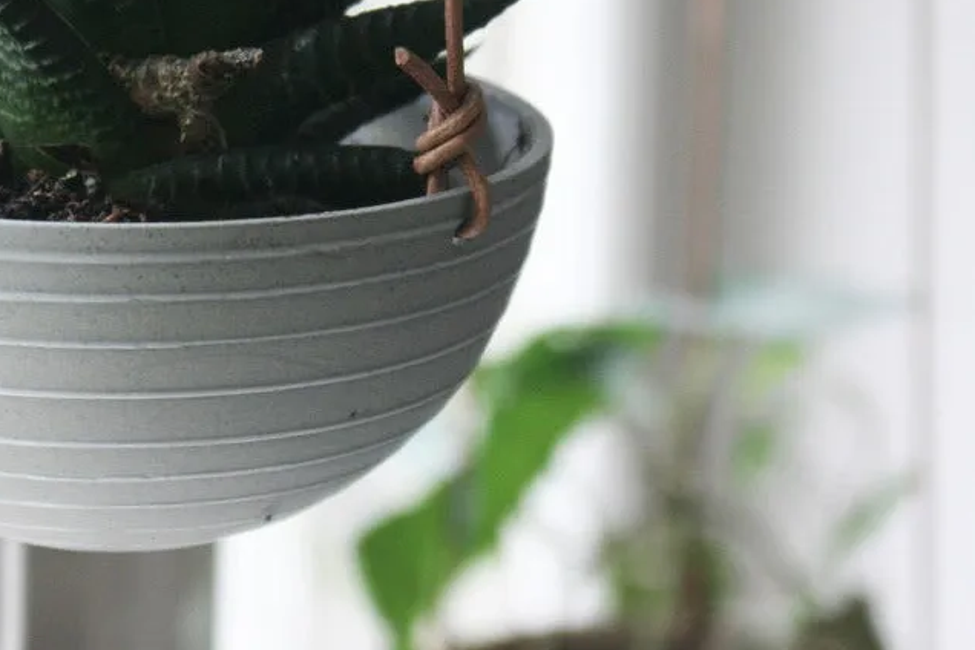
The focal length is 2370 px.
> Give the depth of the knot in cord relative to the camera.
0.310 metres
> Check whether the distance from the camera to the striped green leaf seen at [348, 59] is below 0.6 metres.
yes
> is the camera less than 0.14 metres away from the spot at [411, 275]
no
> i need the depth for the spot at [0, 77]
0.319 metres
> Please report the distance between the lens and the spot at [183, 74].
0.318 metres
